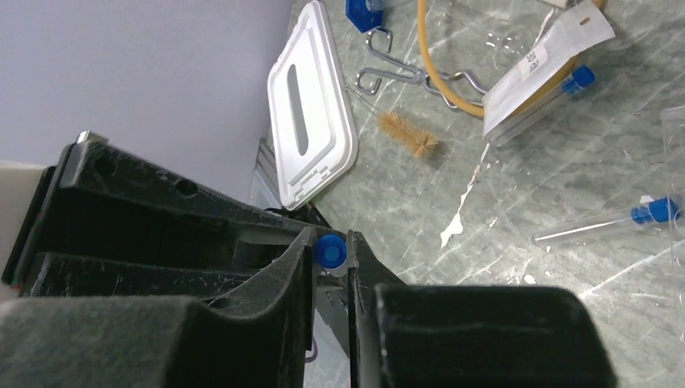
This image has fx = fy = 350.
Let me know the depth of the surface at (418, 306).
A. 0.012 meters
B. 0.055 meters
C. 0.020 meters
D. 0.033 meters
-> D
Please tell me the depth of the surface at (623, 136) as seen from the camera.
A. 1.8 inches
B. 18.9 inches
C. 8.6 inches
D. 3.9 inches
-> C
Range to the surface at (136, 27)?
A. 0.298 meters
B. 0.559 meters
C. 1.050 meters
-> B
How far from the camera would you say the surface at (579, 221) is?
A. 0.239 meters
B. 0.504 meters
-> A
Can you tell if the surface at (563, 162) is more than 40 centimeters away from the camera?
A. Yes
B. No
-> B
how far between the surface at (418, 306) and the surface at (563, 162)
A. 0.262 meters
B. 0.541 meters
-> A
